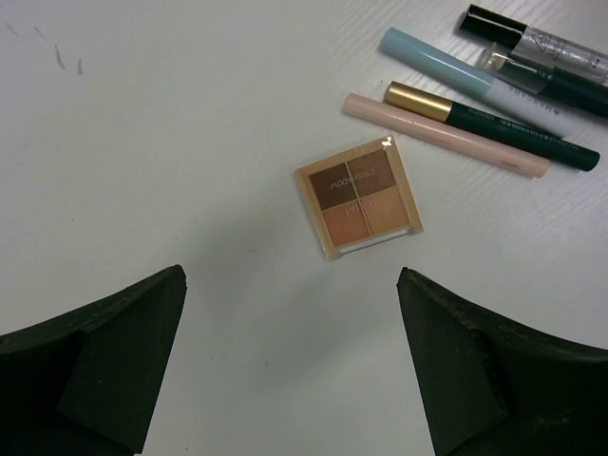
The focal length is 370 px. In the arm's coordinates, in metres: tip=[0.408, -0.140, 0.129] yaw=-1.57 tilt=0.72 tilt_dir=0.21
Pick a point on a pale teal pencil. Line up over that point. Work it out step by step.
Pale teal pencil: pixel (446, 66)
Going straight down, the gripper lands at: (325, 228)
Error right in the image ≈ 0.074 m
Error up in the image ≈ 0.101 m
Image right, in the arm's axes = (cos(yaw), sin(yaw)) = (cos(-1.57), sin(-1.57)) = (0.001, -1.000)
Image up, in the arm's axes = (-sin(yaw), cos(yaw)) = (1.000, 0.001)
Move = error right * image right + error up * image up = 0.074 * (0.001, -1.000) + 0.101 * (1.000, 0.001) = (0.101, -0.074) m
Goal = tip + move = (0.408, -0.140) + (0.101, -0.074) = (0.509, -0.214) m
Distance to move = sqrt(0.101^2 + (-0.074)^2) = 0.125 m
Lined up to begin with (within 0.02 m)? 0.125 >= 0.02, so no
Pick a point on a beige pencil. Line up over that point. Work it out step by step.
Beige pencil: pixel (446, 136)
Going straight down, the gripper lands at: (325, 228)
Error right in the image ≈ 0.076 m
Error up in the image ≈ 0.060 m
Image right, in the arm's axes = (cos(yaw), sin(yaw)) = (cos(-1.57), sin(-1.57)) = (0.001, -1.000)
Image up, in the arm's axes = (-sin(yaw), cos(yaw)) = (1.000, 0.001)
Move = error right * image right + error up * image up = 0.076 * (0.001, -1.000) + 0.060 * (1.000, 0.001) = (0.060, -0.076) m
Goal = tip + move = (0.408, -0.140) + (0.060, -0.076) = (0.468, -0.216) m
Distance to move = sqrt(0.060^2 + (-0.076)^2) = 0.097 m
Lined up to begin with (within 0.02 m)? 0.097 >= 0.02, so no
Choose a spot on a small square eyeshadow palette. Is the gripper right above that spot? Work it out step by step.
Small square eyeshadow palette: pixel (360, 197)
Going straight down, the gripper lands at: (325, 228)
Error right in the image ≈ 0.024 m
Error up in the image ≈ 0.022 m
Image right, in the arm's axes = (cos(yaw), sin(yaw)) = (cos(-1.57), sin(-1.57)) = (0.001, -1.000)
Image up, in the arm's axes = (-sin(yaw), cos(yaw)) = (1.000, 0.001)
Move = error right * image right + error up * image up = 0.024 * (0.001, -1.000) + 0.022 * (1.000, 0.001) = (0.022, -0.024) m
Goal = tip + move = (0.408, -0.140) + (0.022, -0.024) = (0.430, -0.164) m
Distance to move = sqrt(0.022^2 + (-0.024)^2) = 0.033 m
Lined up (within 0.02 m)? 0.033 >= 0.02, so no
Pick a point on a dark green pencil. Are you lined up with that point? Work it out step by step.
Dark green pencil: pixel (513, 128)
Going straight down, the gripper lands at: (325, 228)
Error right in the image ≈ 0.114 m
Error up in the image ≈ 0.064 m
Image right, in the arm's axes = (cos(yaw), sin(yaw)) = (cos(-1.57), sin(-1.57)) = (0.001, -1.000)
Image up, in the arm's axes = (-sin(yaw), cos(yaw)) = (1.000, 0.001)
Move = error right * image right + error up * image up = 0.114 * (0.001, -1.000) + 0.064 * (1.000, 0.001) = (0.064, -0.114) m
Goal = tip + move = (0.408, -0.140) + (0.064, -0.114) = (0.472, -0.254) m
Distance to move = sqrt(0.064^2 + (-0.114)^2) = 0.131 m
Lined up (within 0.02 m)? 0.131 >= 0.02, so no
